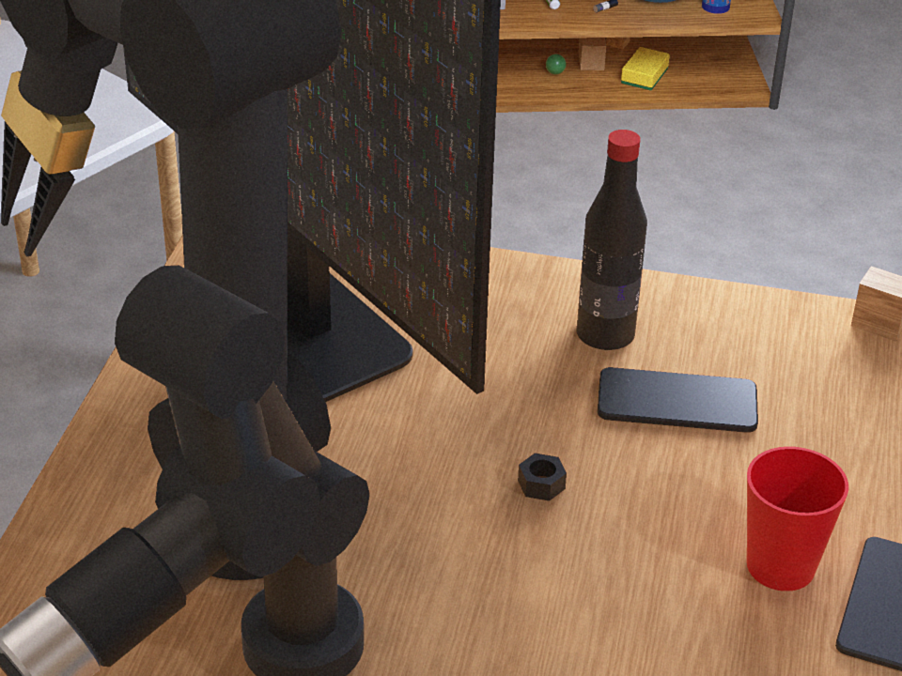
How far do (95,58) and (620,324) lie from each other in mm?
583

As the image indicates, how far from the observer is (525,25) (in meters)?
3.250

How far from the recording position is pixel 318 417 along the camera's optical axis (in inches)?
57.74

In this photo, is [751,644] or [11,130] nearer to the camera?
[751,644]

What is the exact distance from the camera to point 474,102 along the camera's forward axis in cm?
132.4

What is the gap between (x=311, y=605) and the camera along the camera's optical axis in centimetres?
137.0

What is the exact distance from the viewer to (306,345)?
1.736 metres

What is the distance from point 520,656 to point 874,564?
12.85 inches

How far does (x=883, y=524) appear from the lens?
1568mm

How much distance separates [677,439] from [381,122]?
436 millimetres

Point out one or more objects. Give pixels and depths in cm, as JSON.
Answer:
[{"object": "cup", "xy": [785, 533], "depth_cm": 144.8}, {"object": "nut", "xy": [542, 468], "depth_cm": 160.3}]

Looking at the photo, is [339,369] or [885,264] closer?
[339,369]

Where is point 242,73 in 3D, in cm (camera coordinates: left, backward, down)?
(14.0, -117.8, -17.8)

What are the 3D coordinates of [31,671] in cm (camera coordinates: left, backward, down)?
(26.4, -110.2, 21.1)

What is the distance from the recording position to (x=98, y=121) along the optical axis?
240.6 cm

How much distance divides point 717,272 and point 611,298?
1.261 m

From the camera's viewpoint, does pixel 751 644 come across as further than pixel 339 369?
No

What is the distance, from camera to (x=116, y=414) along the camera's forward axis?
1.664m
